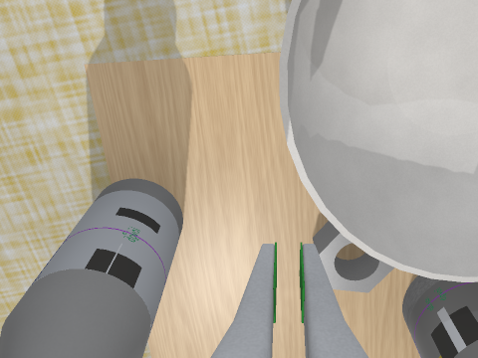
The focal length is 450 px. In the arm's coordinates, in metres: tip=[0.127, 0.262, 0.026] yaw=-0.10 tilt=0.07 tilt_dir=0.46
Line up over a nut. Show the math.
Nut: pixel (348, 269)
Going straight down, the gripper lands at: (276, 154)
Offset right in the image ≈ 0.040 m
Offset up in the image ≈ -0.066 m
Image right, in the arm's axes = (cos(yaw), sin(yaw)) = (cos(-0.10), sin(-0.10)) = (0.995, -0.100)
Image up, in the arm's axes = (-sin(yaw), cos(yaw)) = (0.100, 0.995)
Move = offset right · image right + offset up · image up = 0.040 · (0.995, -0.100) + (-0.066) · (0.100, 0.995) = (0.033, -0.070) m
Goal = tip + move = (0.127, 0.262) + (0.033, -0.070) = (0.160, 0.192) m
Length of the move = √(0.033² + (-0.070)²) = 0.077 m
Lined up before moving (within 0.02 m)? 0.077 ≥ 0.02, so no
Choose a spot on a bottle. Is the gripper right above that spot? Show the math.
Bottle: pixel (101, 279)
Going straight down, the gripper lands at: (276, 154)
Offset right in the image ≈ -0.066 m
Offset up in the image ≈ -0.015 m
Image right, in the arm's axes = (cos(yaw), sin(yaw)) = (cos(-0.10), sin(-0.10)) = (0.995, -0.100)
Image up, in the arm's axes = (-sin(yaw), cos(yaw)) = (0.100, 0.995)
Move = offset right · image right + offset up · image up = -0.066 · (0.995, -0.100) + (-0.015) · (0.100, 0.995) = (-0.067, -0.008) m
Goal = tip + move = (0.127, 0.262) + (-0.067, -0.008) = (0.060, 0.254) m
Length of the move = √((-0.067)² + (-0.008)²) = 0.067 m
Lined up (within 0.02 m)? 0.067 ≥ 0.02, so no
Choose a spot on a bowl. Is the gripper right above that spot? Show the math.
Bowl: pixel (453, 129)
Going straight down, the gripper lands at: (276, 154)
Offset right in the image ≈ 0.091 m
Offset up in the image ≈ 0.014 m
Image right, in the arm's axes = (cos(yaw), sin(yaw)) = (cos(-0.10), sin(-0.10)) = (0.995, -0.100)
Image up, in the arm's axes = (-sin(yaw), cos(yaw)) = (0.100, 0.995)
Move = offset right · image right + offset up · image up = 0.091 · (0.995, -0.100) + 0.014 · (0.100, 0.995) = (0.092, 0.005) m
Goal = tip + move = (0.127, 0.262) + (0.092, 0.005) = (0.219, 0.267) m
Length of the move = √(0.092² + 0.005²) = 0.092 m
Lined up (within 0.02 m)? 0.092 ≥ 0.02, so no
